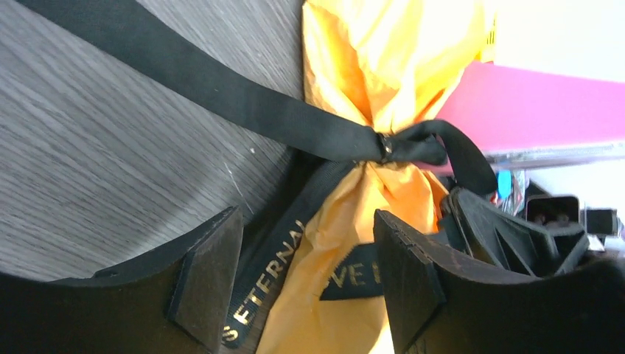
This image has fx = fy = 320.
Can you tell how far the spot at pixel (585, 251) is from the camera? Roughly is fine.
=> approximately 23 centimeters
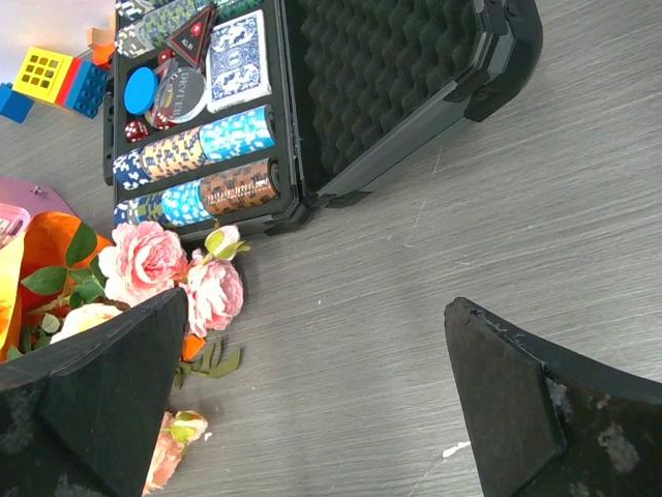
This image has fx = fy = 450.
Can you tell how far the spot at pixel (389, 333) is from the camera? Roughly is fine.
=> approximately 39 centimeters
